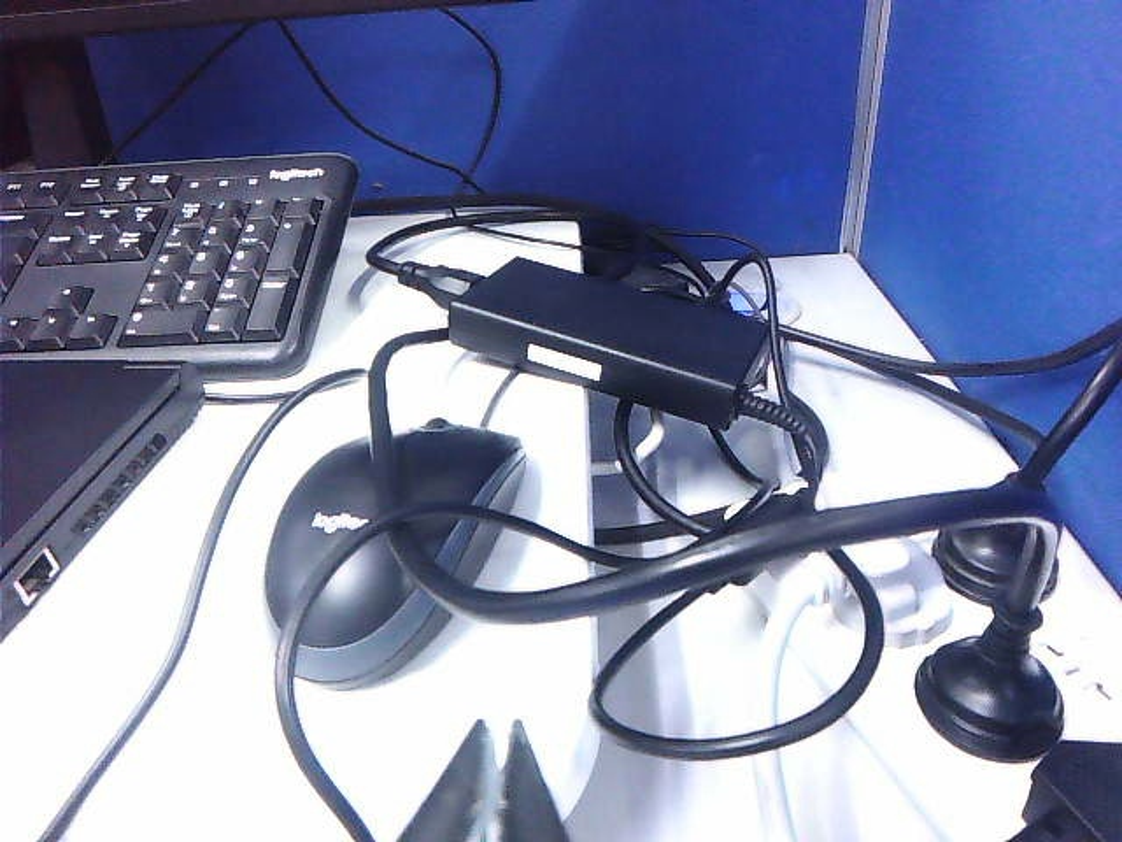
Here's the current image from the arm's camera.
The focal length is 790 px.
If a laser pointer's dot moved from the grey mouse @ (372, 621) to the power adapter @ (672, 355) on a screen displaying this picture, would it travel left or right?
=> Right.
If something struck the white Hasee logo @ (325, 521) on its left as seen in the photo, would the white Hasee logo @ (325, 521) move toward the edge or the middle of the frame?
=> The middle.
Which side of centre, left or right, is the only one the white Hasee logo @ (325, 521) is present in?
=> Left.
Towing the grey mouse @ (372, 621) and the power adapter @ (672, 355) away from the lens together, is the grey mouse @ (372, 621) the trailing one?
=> Yes.
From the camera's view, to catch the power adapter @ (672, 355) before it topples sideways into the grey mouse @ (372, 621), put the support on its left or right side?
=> Left.
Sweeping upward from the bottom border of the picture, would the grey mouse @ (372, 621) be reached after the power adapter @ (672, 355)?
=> No.
